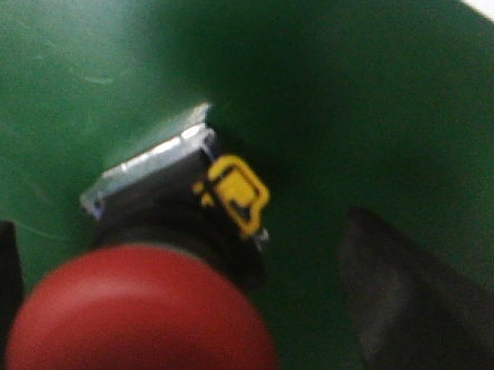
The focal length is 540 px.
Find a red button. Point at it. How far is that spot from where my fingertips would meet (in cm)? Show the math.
Where the fingertips would meet: at (188, 258), depth ≈ 11.7 cm
Red button: at (130, 316), depth ≈ 7.5 cm
Ahead = object depth - fingertip depth = 7.5 - 11.7 = -4.2 cm
Right of the fingertips ≈ -0.9 cm
Down from the fingertips ≈ -0.4 cm
Straight-line distance = √(ahead² + right² + down²) = √((-4.2)² + (-0.9)² + (-0.4)²) = 4.3 cm
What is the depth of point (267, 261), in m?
0.147
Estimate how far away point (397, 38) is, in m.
0.133
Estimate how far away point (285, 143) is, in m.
0.140
